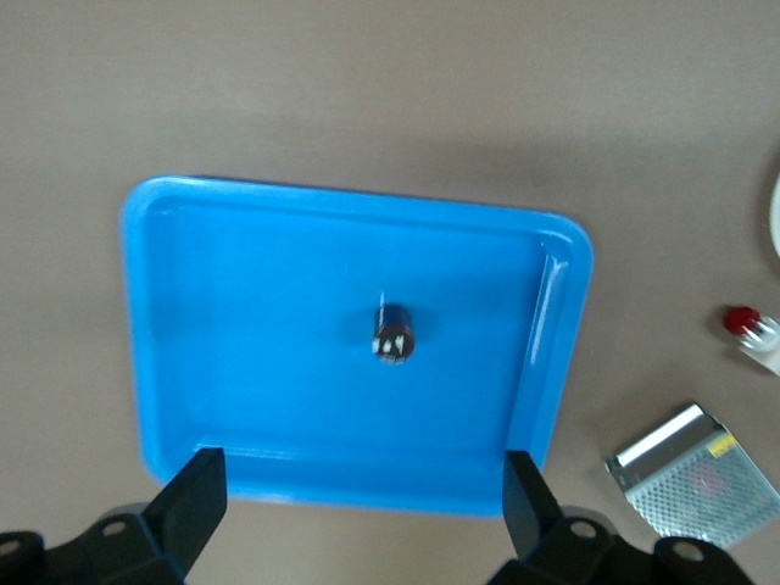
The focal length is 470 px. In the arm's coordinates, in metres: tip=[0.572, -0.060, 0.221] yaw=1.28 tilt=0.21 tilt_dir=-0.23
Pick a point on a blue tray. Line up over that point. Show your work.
Blue tray: at (258, 283)
Going straight down, the gripper lands at: (376, 295)
Error right in the image ≈ -0.090 m
Error up in the image ≈ 0.013 m
Image right, in the arm's axes = (cos(yaw), sin(yaw)) = (cos(1.28), sin(1.28)) = (0.287, 0.958)
Image up, in the arm's axes = (-sin(yaw), cos(yaw)) = (-0.958, 0.287)
Move = error right × image right + error up × image up = -0.090 × (0.287, 0.958) + 0.013 × (-0.958, 0.287) = (-0.038, -0.082) m
Goal = tip + move = (0.572, -0.060) + (-0.038, -0.082) = (0.534, -0.142) m
Distance to move = √((-0.038)² + (-0.082)²) = 0.090 m
Lined up to begin with (within 0.02 m)? 0.090 ≥ 0.02, so no
